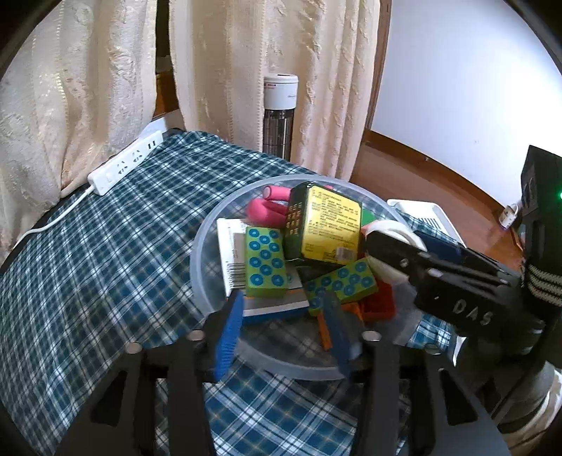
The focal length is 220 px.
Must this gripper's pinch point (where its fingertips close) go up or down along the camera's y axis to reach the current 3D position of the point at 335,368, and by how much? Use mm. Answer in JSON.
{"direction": "down", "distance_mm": 52}

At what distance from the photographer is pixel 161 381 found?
0.130 metres

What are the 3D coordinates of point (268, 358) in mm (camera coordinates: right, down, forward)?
(-9, 78, 125)

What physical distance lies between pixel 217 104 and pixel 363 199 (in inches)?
17.43

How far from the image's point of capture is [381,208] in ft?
0.758

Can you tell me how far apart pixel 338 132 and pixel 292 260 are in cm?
114.8

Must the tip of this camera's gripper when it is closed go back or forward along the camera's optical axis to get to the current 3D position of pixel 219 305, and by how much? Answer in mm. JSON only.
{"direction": "forward", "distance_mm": 22}

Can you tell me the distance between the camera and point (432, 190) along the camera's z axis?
1.731 m

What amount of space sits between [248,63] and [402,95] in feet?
7.156

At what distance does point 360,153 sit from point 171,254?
7.389ft

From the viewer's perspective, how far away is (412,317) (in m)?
0.148

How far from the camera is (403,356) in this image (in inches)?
2.55

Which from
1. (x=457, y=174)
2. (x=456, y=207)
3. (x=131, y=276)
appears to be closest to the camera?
(x=131, y=276)

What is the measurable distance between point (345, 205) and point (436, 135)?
2466mm

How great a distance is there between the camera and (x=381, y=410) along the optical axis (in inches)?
1.57

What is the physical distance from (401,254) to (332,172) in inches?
50.55

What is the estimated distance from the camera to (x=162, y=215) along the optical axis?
25.2cm

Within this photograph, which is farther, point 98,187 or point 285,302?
point 98,187

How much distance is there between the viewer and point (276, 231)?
0.621 ft

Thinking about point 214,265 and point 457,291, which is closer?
point 457,291

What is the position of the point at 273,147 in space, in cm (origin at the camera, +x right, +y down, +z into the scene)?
(-2.8, -28.4, 63.5)

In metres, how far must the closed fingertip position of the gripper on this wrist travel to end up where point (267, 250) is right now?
0.051

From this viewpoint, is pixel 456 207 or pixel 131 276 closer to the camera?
pixel 131 276

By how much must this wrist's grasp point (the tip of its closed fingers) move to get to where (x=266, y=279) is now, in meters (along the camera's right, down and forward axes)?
(-0.011, -0.005, 0.026)

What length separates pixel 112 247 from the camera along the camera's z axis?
0.215 m

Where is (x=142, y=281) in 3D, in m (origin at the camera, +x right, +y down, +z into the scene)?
(-0.146, 0.045, 0.189)

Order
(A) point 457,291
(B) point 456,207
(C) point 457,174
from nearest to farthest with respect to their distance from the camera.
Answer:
(A) point 457,291, (B) point 456,207, (C) point 457,174
